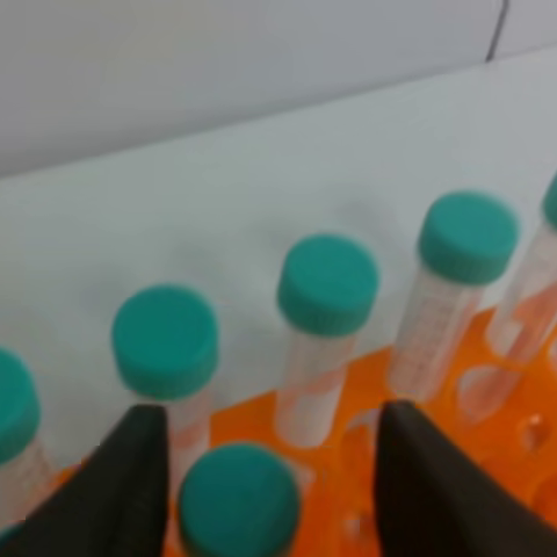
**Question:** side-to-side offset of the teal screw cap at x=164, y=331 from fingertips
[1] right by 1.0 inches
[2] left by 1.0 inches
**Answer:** 2

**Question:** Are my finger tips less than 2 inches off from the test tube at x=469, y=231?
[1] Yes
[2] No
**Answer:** 2

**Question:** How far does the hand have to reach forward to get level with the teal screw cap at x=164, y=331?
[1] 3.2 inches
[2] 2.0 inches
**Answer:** 2

